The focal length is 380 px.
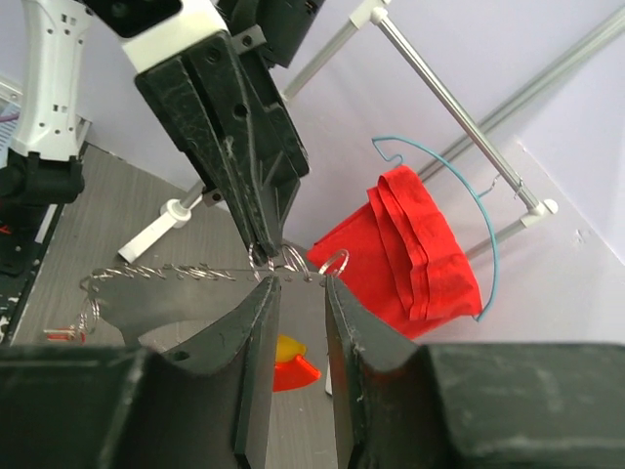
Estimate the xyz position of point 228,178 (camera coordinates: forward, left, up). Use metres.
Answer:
(0.204, 0.042, 0.032)

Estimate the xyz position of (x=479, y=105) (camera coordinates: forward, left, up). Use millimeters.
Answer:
(899, -408, 316)

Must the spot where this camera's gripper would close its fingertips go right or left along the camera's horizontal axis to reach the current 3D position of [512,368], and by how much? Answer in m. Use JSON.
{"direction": "right", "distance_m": 0.020}

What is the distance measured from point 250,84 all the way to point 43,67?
1.240 feet

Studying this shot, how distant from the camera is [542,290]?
2.371ft

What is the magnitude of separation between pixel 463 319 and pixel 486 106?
50.2cm

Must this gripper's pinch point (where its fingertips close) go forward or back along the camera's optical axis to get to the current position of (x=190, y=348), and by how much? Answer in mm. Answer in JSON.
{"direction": "back", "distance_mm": 70}

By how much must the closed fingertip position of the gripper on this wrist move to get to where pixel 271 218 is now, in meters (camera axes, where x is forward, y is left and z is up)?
(0.062, 0.017, 0.029)

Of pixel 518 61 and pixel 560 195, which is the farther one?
pixel 518 61

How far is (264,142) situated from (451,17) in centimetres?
70.6

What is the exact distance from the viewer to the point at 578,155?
765mm

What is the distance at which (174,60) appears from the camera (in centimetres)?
20.3

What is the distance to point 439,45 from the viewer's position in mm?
784

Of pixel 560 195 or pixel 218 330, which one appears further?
pixel 560 195

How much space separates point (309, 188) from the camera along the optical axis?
1010 millimetres

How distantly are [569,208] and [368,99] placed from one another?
46.6 centimetres

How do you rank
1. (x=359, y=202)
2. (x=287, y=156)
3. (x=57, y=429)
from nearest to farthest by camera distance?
(x=57, y=429) → (x=287, y=156) → (x=359, y=202)

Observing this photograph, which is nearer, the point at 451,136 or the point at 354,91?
the point at 354,91

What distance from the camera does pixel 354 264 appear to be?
0.835m

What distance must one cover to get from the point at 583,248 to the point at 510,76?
418 millimetres

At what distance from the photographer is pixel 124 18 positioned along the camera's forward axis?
0.200 m

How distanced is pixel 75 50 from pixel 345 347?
543mm

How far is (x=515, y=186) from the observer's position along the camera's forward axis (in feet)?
2.204

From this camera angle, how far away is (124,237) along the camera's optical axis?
69.1 centimetres

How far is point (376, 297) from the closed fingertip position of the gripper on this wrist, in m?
0.707

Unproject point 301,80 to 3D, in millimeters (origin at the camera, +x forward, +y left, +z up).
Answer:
(610, 9, 252)

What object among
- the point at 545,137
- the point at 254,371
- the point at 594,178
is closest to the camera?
the point at 254,371
